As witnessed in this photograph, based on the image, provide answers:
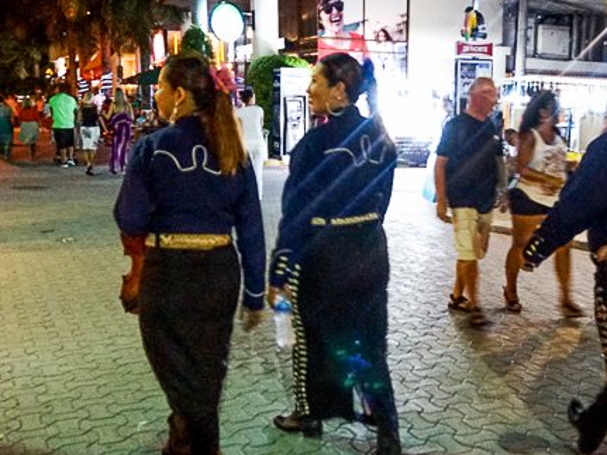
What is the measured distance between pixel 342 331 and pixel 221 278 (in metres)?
0.86

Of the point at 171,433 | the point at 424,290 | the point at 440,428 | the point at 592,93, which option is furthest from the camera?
the point at 592,93

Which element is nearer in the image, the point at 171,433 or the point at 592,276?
the point at 171,433

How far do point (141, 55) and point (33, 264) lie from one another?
23.8 metres

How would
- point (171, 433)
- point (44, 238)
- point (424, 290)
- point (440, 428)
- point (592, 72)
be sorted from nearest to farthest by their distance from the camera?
point (171, 433) → point (440, 428) → point (424, 290) → point (44, 238) → point (592, 72)

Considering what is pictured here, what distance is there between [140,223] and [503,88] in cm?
2186

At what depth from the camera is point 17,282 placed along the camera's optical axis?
26.9 feet

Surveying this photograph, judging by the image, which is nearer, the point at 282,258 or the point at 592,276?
the point at 282,258

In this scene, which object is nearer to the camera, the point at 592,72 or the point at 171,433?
the point at 171,433

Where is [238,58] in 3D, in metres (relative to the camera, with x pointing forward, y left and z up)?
(27.99, 2.20, 5.89)

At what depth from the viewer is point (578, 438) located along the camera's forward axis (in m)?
4.03

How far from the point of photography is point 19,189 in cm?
1654

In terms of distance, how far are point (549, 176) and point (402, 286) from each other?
197 cm

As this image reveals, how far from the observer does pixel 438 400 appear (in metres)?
4.68

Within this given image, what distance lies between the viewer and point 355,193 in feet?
12.2

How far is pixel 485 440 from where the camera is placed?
409 cm

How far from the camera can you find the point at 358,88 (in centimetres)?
380

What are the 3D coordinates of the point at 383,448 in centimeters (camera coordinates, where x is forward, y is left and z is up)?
(384, -40, -110)

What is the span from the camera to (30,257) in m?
9.54

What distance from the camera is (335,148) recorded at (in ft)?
12.1

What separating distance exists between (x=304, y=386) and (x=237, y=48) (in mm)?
25003

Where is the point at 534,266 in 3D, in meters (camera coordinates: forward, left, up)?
(3.51, -1.06, -0.18)

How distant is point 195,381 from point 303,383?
962 millimetres
